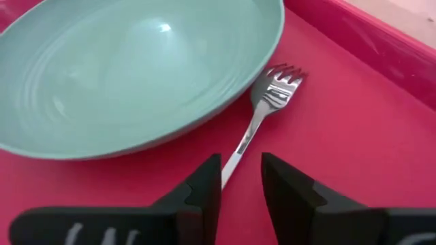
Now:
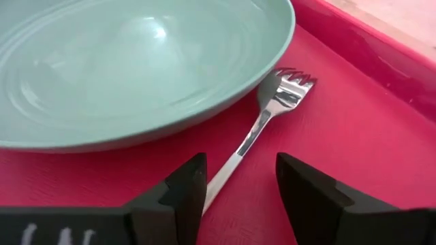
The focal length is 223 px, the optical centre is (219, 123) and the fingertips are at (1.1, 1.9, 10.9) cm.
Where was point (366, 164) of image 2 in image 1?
[358, 159]
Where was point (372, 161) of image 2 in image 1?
[363, 156]
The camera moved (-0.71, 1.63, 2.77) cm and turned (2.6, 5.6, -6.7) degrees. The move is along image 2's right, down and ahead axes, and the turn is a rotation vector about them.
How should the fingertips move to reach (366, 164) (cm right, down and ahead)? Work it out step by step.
Same point in image 1: (358, 159)
Lens distortion: small
Corrected for the turn = (358, 159) rotated by (-2.6, -5.6, 6.7) degrees = (325, 181)
Parallax in x = 325 − 366 = -41 px
Pixels from centre = 325 − 219 = 106 px
Depth = (focal length × move right − pixels from centre × move ahead) / parallax = (223 × (-0.71) − 106 × 2.77) / (-41) = (-158.33 − 293.62) / (-41) = -451.95 / (-41) = 11.0 cm
Right of the camera ≈ 7.4 cm
Down from the camera ≈ 2.0 cm
From the fingertips = (right, down, depth) − fingertips = (7.4, 2.0, 11.0) − (1.1, 1.9, 10.9) = (6.3, 0.1, 0.1) cm
Would closing now pinch that exact spot? no
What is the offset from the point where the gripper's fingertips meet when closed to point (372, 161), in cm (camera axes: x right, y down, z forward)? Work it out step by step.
Same point in image 1: (363, 156)
Lens distortion: small
Corrected for the turn = (363, 156) rotated by (-2.6, -5.6, 6.7) degrees = (330, 179)
Parallax in x = 330 − 372 = -42 px
Pixels from centre = 330 − 219 = 111 px
Depth = (focal length × move right − pixels from centre × move ahead) / parallax = (223 × (-0.71) − 111 × 2.77) / (-42) = (-158.33 − 307.47) / (-42) = -465.8 / (-42) = 11.1 cm
Right of the camera = (x − centre x) × depth / focal length = (372 − 219) × 11.1 / 223 = 7.6 cm
Down from the camera = (y − centre y) × depth / focal length = (161 − 123) × 11.1 / 223 = 1.9 cm
From the fingertips = (right, down, depth) − fingertips = (7.6, 1.9, 11.1) − (1.1, 1.9, 10.9) = (6.5, 0.0, 0.2) cm
Would closing now pinch that exact spot? no
